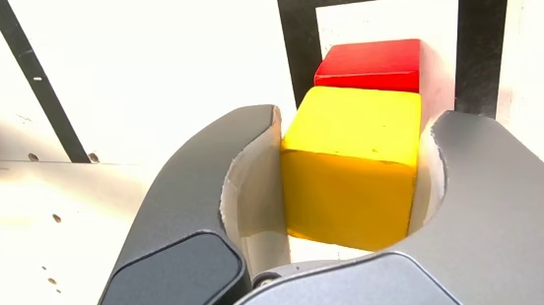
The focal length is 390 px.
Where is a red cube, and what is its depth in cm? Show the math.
Location: (373, 66)
Edges: (323, 60), (419, 66)
Apparent size = √((419 − 323)² + (66 − 60)²) = 96 px
True size ≈ 4.1 cm
Distance = focal length × true size ÷ apparent size = 390 × 4.1 ÷ 96 = 16.7 cm
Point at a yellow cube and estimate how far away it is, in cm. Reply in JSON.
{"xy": [354, 164], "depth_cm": 10.7}
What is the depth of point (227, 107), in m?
0.224
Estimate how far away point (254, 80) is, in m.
0.209
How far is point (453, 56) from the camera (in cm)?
17.2
